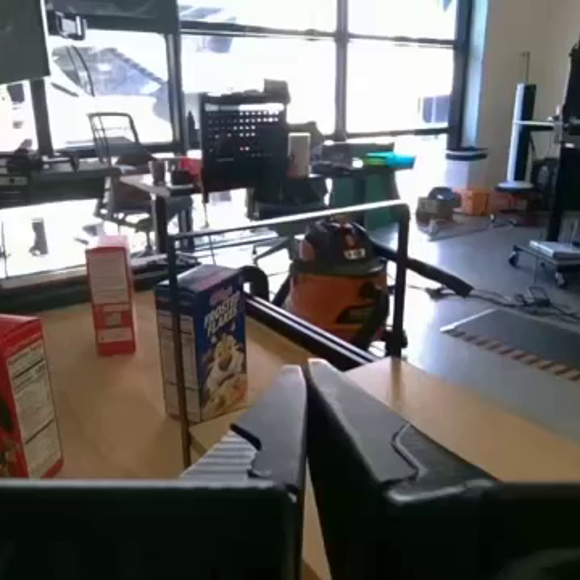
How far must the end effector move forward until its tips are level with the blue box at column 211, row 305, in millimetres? about 297 millimeters
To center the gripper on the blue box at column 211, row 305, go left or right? left
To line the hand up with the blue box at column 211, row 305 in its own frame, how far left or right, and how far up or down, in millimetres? 47 millimeters to the left and 104 millimeters down
